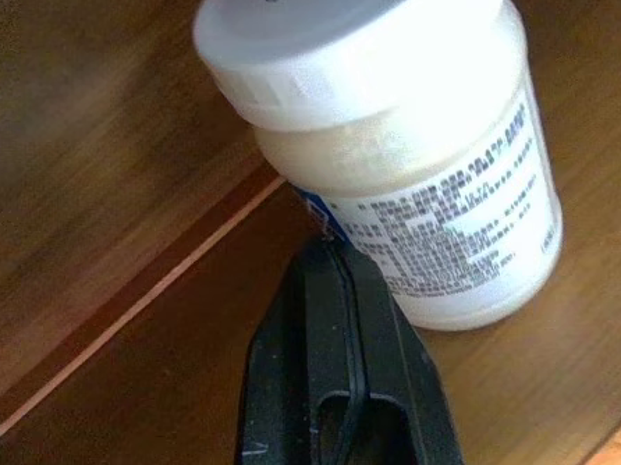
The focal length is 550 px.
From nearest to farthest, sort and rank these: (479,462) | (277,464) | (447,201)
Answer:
(277,464), (447,201), (479,462)

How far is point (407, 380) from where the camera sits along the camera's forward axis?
0.247 feet

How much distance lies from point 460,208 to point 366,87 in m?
0.032

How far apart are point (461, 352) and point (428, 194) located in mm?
56

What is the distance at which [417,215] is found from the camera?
0.287 feet

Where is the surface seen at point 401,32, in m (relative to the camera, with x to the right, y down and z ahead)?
(0.012, -0.026, 0.070)

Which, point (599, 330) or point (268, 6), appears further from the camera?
point (599, 330)

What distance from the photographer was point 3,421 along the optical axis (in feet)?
0.630

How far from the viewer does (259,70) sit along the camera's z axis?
0.077 meters

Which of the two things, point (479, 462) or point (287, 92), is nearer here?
point (287, 92)

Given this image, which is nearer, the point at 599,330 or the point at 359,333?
the point at 359,333

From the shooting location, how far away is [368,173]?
0.273ft

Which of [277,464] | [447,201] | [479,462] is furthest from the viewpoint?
[479,462]

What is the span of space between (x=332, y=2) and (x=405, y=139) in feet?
0.073

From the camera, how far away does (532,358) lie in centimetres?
12.8

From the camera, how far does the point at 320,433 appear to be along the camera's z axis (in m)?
0.072

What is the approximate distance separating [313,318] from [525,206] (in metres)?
0.055

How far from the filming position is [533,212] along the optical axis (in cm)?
11.4

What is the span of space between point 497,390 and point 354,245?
5.4 cm

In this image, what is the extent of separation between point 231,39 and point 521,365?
0.316 ft

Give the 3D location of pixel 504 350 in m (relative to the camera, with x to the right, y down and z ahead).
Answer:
(0.045, 0.027, 0.130)

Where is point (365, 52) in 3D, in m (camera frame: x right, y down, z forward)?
(0.007, -0.024, 0.071)

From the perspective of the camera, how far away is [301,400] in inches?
2.86
